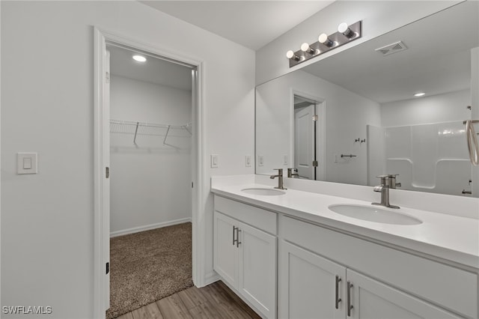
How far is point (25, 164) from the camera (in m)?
1.170
